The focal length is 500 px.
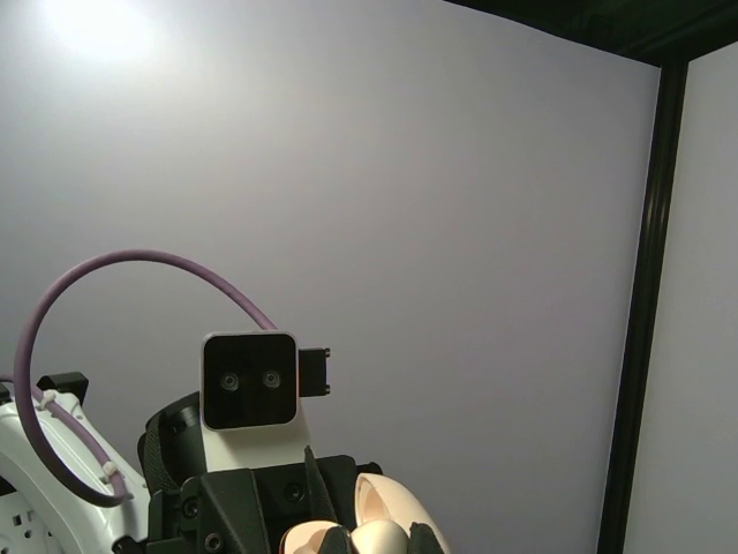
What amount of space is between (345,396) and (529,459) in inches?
13.42

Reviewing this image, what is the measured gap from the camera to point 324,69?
69.0 cm

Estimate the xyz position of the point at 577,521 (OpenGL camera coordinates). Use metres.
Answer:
(0.360, -0.422, -0.856)

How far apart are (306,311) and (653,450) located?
61.5cm

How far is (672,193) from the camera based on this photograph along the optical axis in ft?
2.76

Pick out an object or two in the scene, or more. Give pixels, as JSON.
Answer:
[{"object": "case lid", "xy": [411, 508]}]

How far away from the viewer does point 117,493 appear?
32.7cm

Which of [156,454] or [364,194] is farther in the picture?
[364,194]

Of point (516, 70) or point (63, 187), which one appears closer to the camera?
point (63, 187)

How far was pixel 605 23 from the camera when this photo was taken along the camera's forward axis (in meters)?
3.26

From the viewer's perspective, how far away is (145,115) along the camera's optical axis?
0.63 m

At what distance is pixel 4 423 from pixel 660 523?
2.914ft

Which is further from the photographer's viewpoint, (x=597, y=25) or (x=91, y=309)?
(x=597, y=25)

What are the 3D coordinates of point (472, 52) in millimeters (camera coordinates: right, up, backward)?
(156, 339, -753)

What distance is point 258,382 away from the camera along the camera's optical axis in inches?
8.65

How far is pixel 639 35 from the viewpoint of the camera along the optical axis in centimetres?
328.8

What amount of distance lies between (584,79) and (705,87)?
0.20 m

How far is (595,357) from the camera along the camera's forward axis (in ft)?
2.78
